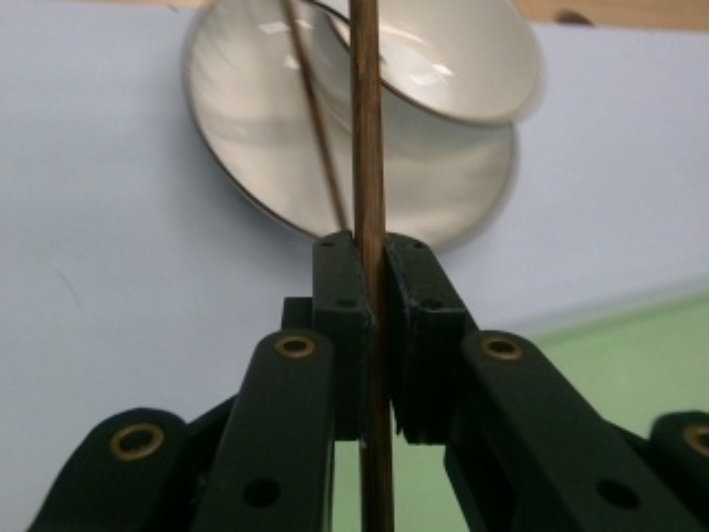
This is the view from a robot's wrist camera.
1. Camera-wise, the surface at (437, 156) or the surface at (362, 309), which is closer?
The surface at (362, 309).
2. Camera-wise, the surface at (162, 295) or the surface at (450, 320), which is closer?
The surface at (450, 320).
3. Camera-wise, the surface at (415, 304) or the surface at (131, 180), which is closer?
The surface at (415, 304).
4. how far away is the surface at (650, 386) from the camera in this shot
28.3 centimetres.
